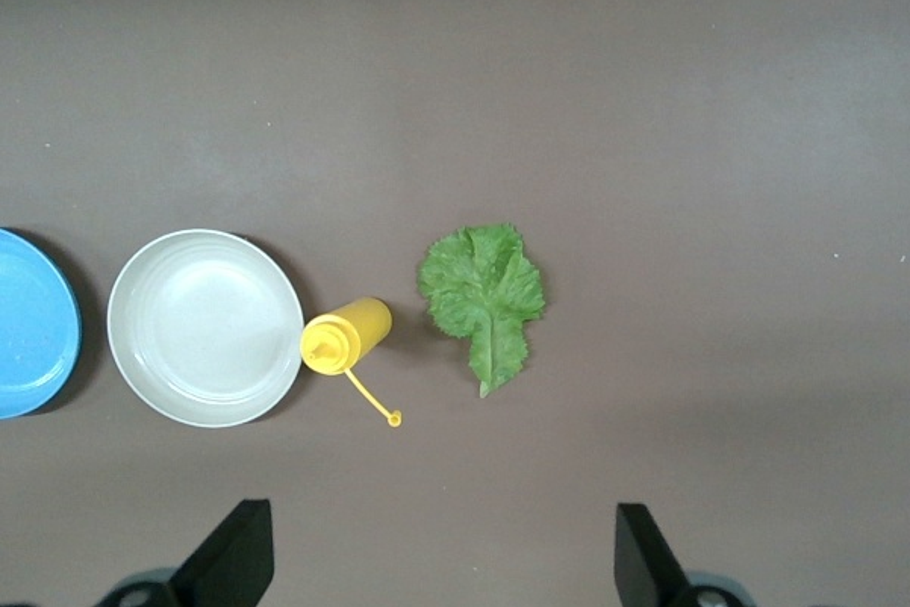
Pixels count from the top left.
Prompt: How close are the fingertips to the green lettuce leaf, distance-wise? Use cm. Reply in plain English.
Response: From the end effector fingertips to the green lettuce leaf it is 41.0 cm.

